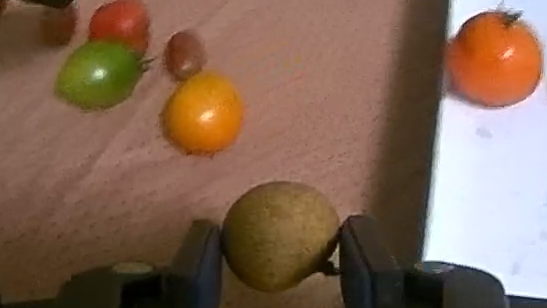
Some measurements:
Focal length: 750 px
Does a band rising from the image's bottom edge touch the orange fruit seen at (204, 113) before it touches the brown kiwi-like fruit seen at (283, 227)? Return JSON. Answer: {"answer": "no"}
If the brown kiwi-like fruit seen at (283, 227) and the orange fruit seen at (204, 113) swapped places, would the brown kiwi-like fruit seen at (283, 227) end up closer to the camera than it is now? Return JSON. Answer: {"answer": "no"}
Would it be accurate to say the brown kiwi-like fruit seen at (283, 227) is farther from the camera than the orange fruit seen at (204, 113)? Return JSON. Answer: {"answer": "no"}
